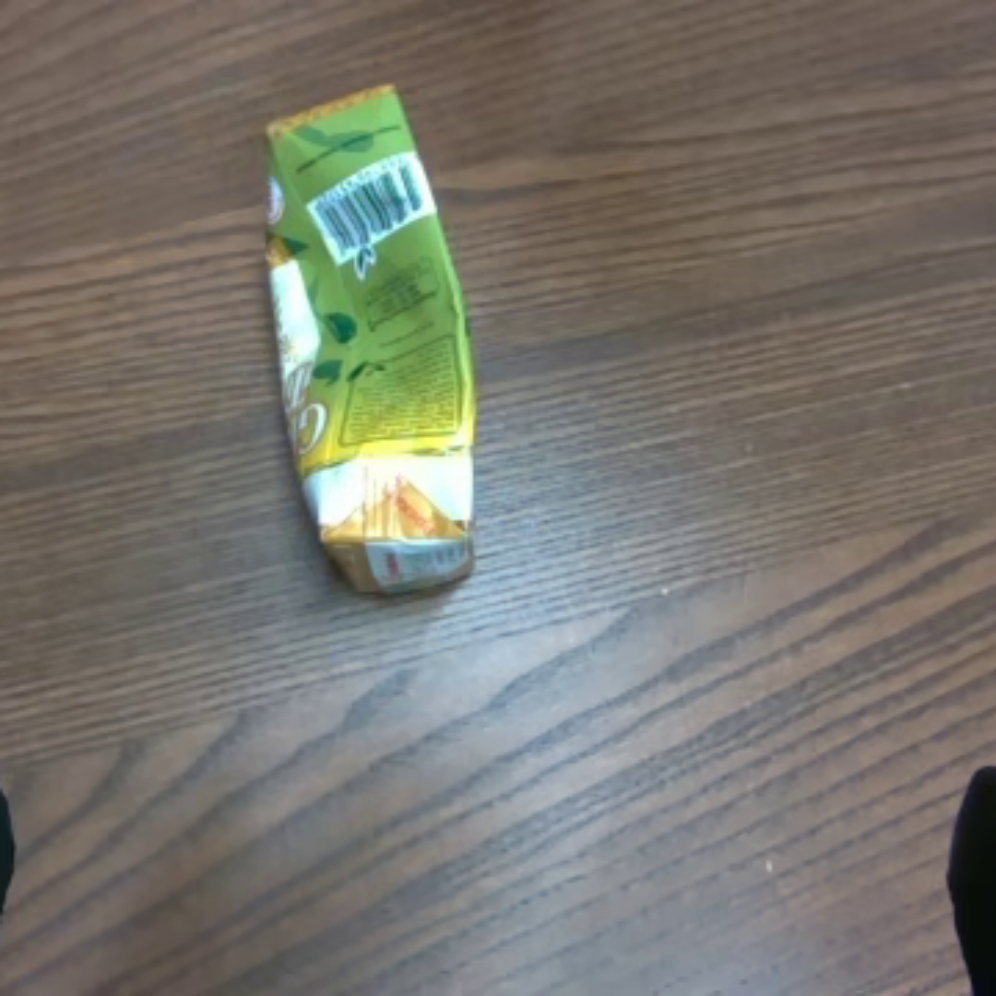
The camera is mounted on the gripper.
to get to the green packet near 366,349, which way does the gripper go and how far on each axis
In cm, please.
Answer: left: 2.6 cm, up: 0.4 cm, forward: 15.9 cm
